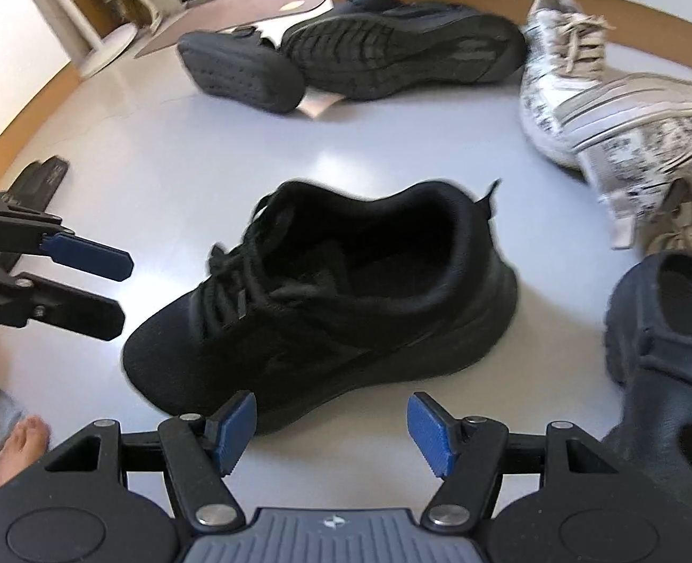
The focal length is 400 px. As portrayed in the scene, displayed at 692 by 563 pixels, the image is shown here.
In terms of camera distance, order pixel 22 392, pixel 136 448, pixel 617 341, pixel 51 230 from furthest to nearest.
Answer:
pixel 22 392 > pixel 617 341 > pixel 51 230 > pixel 136 448

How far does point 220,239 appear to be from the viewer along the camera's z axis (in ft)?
1.239

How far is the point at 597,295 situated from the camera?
262mm

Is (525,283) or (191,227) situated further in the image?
(191,227)

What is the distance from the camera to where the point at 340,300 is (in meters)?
0.184

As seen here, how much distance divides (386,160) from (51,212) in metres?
0.570

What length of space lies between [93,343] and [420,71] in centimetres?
47.2

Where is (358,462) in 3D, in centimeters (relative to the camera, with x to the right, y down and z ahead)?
(0.9, 11.9, 24.1)

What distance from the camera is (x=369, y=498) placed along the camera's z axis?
8.94 inches

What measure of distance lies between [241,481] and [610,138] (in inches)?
13.87

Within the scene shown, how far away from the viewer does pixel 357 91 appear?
43.7cm

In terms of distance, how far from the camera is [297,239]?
22.3 centimetres

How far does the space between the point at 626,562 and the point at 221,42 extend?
0.579 metres

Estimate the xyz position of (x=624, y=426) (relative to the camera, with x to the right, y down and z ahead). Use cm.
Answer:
(16.9, 8.3, 18.1)

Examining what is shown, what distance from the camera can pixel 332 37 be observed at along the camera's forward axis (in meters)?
0.386

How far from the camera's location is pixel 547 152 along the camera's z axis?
32.8 cm

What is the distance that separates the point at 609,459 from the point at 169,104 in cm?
74.9

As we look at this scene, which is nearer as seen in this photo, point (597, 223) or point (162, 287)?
point (597, 223)

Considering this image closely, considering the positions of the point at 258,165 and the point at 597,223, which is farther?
the point at 258,165

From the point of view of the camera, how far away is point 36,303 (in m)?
0.119

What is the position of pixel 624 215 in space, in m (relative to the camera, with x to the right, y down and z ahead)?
(0.202, -0.052, 0.232)

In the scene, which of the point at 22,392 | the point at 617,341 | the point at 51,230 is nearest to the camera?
the point at 51,230

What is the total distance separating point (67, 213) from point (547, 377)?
2.199 ft
